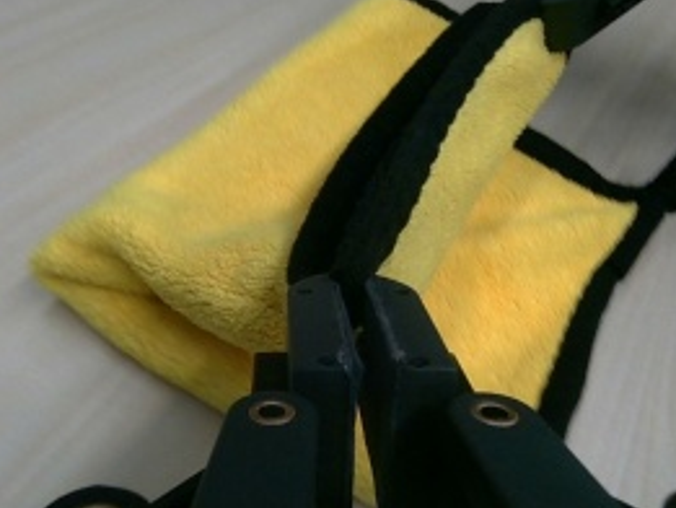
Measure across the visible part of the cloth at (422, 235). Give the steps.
Physical size ≈ 15.8 cm
Edge pixels: (236, 100), (585, 354)
Size in pixels = √((585 - 236)² + (354 - 100)²) = 432 px
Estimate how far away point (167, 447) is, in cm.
15.6
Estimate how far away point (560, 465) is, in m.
0.062
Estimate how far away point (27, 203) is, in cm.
19.0
